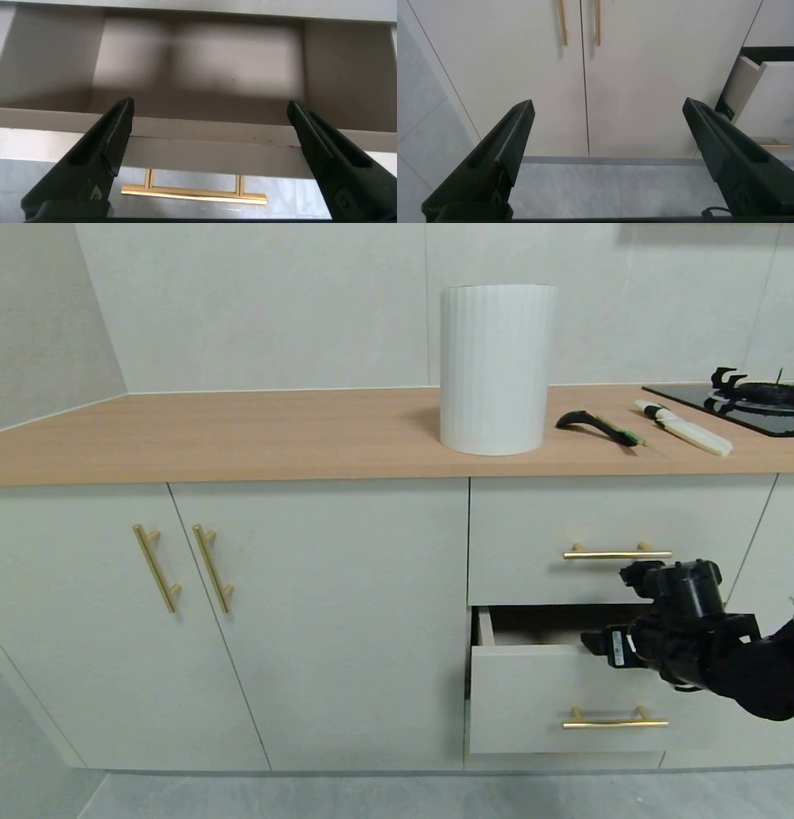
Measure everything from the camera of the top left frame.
Report the depth value at the spot at pixel (31, 179). [millimetres] Roughly is fine. -> about 602 millimetres
